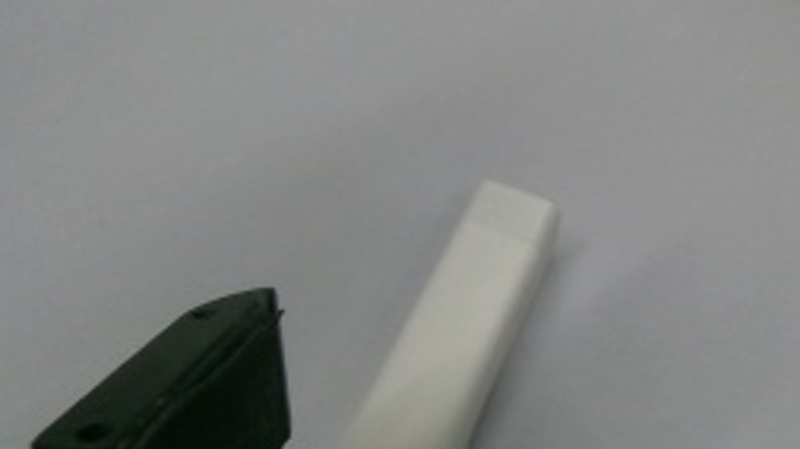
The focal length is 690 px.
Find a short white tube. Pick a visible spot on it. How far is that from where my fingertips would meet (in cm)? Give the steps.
Where the fingertips would meet: at (562, 327), depth ≈ 11.4 cm
Short white tube: at (428, 406), depth ≈ 13.1 cm
Forward = object depth - fingertip depth = 13.1 - 11.4 = 1.7 cm
Right of the fingertips ≈ -2.4 cm
Down from the fingertips ≈ 1.6 cm
Total distance = sqrt(forward^2 + right^2 + down^2) = sqrt(1.7^2 + (-2.4)^2 + 1.6^2) = 3.3 cm
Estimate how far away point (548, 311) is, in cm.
16.3
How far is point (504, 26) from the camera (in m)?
0.204
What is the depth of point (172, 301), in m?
0.165
